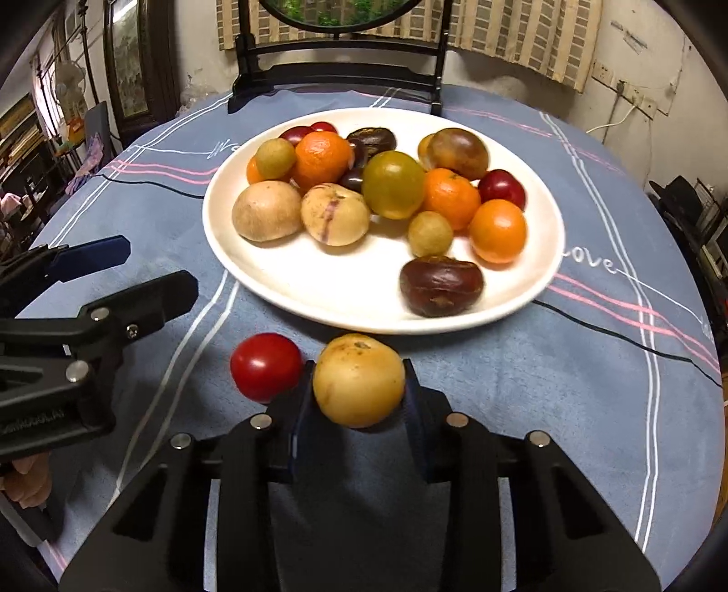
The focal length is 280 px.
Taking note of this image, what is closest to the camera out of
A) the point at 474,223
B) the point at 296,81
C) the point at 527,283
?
the point at 527,283

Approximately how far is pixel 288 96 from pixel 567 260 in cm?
46.0

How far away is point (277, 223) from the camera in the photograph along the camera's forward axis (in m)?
0.152

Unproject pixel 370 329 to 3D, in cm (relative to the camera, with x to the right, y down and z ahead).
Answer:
(0.4, 1.2, 10.7)

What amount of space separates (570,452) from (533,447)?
0.268 ft

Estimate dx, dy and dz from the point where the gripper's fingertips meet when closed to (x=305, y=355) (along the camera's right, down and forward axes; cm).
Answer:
(-2.8, -0.8, 0.5)

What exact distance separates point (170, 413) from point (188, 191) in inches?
7.94

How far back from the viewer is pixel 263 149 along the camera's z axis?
0.149m

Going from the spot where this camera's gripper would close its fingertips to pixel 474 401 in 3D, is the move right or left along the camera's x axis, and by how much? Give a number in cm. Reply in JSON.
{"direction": "right", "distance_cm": 5.4}

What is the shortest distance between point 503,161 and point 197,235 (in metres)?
0.265

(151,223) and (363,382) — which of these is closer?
(363,382)

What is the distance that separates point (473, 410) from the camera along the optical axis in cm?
11.9

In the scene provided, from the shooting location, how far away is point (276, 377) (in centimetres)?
10.7

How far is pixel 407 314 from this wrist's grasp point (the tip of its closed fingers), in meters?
0.037

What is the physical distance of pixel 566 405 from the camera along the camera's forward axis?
0.376ft

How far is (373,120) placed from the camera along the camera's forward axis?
0.816 ft

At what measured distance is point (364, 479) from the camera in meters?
0.101

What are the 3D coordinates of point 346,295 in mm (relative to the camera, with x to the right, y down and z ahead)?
(-8, -1, 150)

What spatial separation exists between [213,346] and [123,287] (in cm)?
10.5

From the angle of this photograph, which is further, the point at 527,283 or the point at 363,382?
the point at 527,283

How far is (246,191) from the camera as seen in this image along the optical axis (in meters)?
0.152

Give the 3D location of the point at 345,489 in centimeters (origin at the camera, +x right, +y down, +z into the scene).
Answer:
(-0.6, 8.1, 9.8)

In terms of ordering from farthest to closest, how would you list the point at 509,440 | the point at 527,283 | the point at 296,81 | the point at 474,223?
the point at 296,81, the point at 474,223, the point at 527,283, the point at 509,440

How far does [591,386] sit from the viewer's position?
0.118 metres

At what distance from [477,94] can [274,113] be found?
16.01 inches

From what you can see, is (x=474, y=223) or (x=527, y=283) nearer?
(x=527, y=283)

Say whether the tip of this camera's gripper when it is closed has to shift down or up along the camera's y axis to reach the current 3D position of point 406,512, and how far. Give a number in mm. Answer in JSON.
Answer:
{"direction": "down", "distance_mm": 54}
